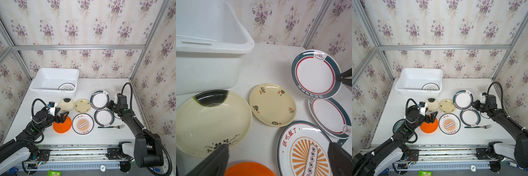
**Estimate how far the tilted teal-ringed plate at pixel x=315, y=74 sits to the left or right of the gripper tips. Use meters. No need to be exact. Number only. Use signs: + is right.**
0.13

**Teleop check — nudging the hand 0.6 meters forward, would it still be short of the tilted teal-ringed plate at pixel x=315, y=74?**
no

